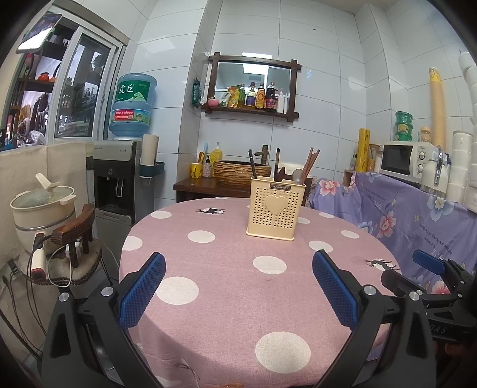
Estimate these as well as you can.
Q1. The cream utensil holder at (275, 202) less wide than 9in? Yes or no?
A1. yes

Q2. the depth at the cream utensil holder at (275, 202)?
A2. 18.2in, roughly.

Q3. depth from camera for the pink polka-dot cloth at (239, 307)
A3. Estimated at 9.5in.

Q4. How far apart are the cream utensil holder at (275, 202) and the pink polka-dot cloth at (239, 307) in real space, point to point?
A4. About 11.2in.

